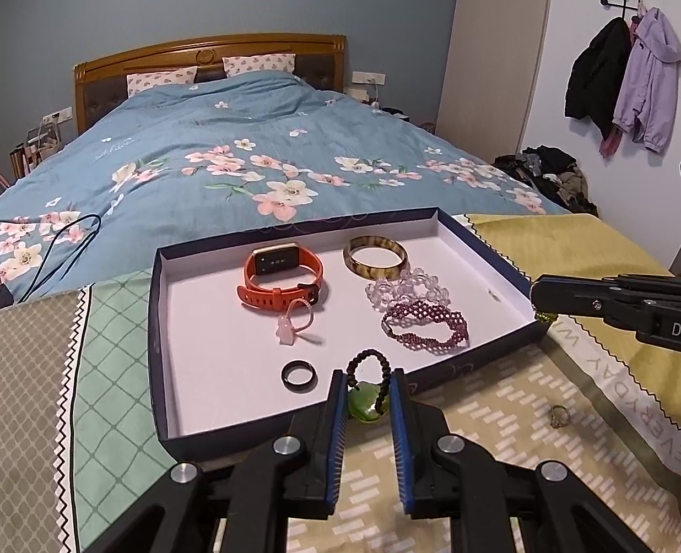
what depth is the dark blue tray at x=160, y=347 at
19.8 cm
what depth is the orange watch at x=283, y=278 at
29.3 cm
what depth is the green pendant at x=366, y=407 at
11.6 cm
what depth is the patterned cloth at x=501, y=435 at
18.1 cm
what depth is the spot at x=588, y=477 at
14.7 cm
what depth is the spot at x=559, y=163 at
142.9 cm
